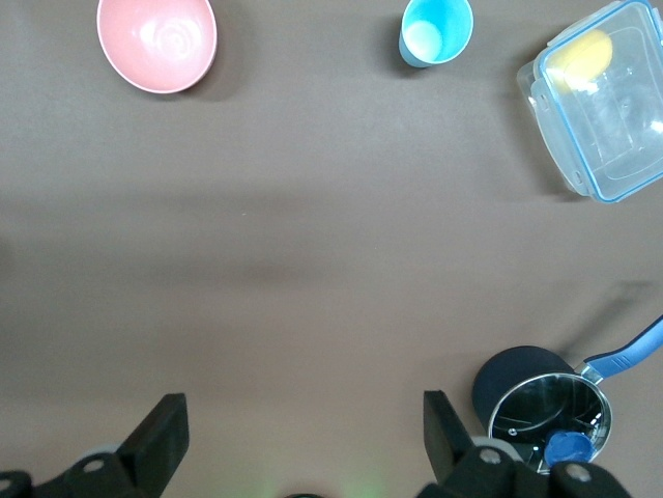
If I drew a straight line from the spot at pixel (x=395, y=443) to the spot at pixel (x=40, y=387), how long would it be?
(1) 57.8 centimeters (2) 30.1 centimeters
1
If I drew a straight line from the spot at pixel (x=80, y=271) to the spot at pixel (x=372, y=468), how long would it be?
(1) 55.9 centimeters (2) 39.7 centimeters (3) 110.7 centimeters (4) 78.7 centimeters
1
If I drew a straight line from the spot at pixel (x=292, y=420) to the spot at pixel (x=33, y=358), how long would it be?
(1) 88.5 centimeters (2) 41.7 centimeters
2
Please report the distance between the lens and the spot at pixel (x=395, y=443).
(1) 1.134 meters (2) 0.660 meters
2
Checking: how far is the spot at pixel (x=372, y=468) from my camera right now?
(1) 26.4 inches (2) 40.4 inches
1
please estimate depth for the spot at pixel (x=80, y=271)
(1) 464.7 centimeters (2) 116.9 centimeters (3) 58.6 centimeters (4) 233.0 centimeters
3
